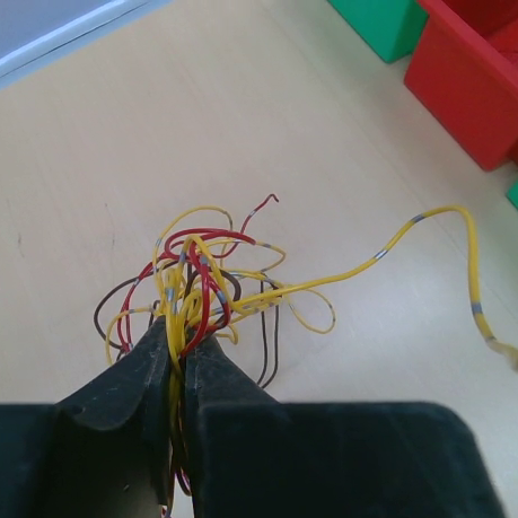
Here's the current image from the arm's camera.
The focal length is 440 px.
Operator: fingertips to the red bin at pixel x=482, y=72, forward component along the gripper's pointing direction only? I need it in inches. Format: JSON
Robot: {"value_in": 7.5}
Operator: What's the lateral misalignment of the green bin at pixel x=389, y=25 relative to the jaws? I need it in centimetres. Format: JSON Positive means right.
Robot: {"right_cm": 15.1}
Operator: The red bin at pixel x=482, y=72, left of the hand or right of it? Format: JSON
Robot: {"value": "right"}
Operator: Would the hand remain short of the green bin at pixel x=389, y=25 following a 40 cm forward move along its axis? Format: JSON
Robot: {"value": false}
